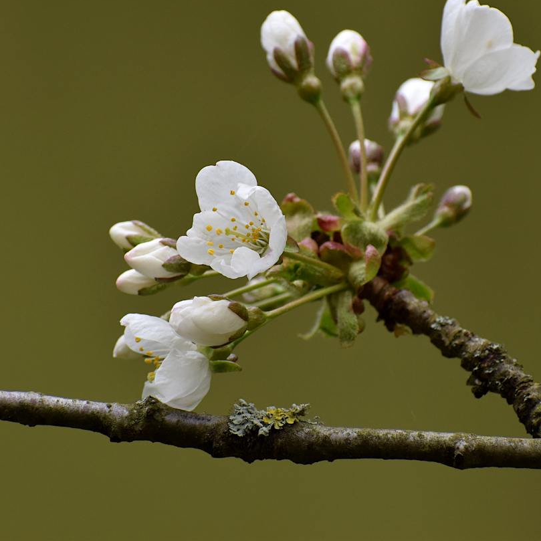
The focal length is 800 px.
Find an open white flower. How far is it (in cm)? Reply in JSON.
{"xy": [234, 223], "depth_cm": 16.3}
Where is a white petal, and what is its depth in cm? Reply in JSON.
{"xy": [501, 70], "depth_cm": 17.7}
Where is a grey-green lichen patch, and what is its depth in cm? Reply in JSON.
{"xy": [263, 418], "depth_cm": 15.1}
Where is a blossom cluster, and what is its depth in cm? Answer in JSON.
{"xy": [295, 227], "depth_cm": 18.1}
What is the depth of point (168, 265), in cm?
16.3
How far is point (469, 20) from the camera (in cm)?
17.4
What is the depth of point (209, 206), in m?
0.160
